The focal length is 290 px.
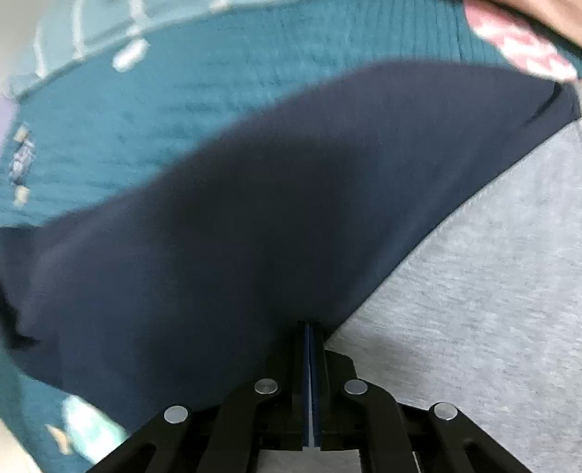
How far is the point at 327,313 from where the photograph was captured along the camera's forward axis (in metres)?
0.121

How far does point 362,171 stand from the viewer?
0.415ft

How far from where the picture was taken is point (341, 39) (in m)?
0.157

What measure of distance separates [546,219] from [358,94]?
11.6cm

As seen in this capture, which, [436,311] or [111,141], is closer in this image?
[436,311]

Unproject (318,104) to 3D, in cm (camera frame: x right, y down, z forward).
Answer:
(1.4, -7.0, 14.1)

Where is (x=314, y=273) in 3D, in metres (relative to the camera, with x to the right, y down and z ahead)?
(0.010, 0.016, 0.125)

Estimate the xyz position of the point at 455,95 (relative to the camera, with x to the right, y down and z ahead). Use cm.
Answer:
(8.8, -8.0, 12.4)

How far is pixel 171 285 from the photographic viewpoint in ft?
0.455

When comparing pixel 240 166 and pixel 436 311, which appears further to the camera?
pixel 240 166

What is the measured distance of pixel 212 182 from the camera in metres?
0.144

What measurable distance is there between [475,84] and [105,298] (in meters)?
0.253

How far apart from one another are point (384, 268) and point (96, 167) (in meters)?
0.236

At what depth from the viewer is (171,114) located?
0.601ft

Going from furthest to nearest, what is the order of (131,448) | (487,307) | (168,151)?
(168,151)
(487,307)
(131,448)

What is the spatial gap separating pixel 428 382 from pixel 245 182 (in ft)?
0.412

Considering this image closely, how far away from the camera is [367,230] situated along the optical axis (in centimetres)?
12.2

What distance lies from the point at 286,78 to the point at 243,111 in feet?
0.109

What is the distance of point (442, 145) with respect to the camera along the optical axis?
121 mm

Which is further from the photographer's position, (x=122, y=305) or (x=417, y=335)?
(x=122, y=305)

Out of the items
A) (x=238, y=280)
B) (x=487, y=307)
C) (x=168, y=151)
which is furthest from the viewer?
(x=168, y=151)

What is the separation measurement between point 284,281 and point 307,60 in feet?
0.450

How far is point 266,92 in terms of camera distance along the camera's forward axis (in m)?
0.160
